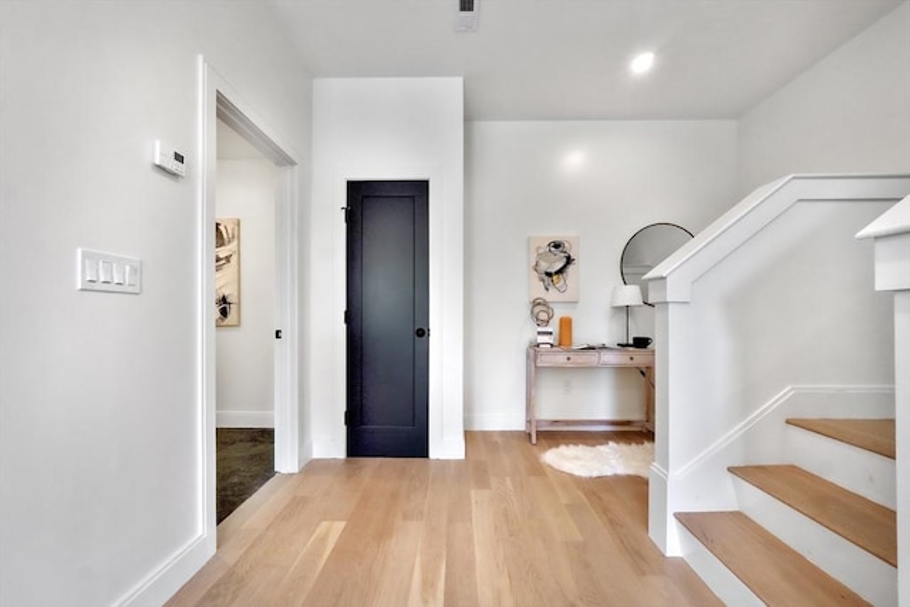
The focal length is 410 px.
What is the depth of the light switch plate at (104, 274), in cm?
129.7
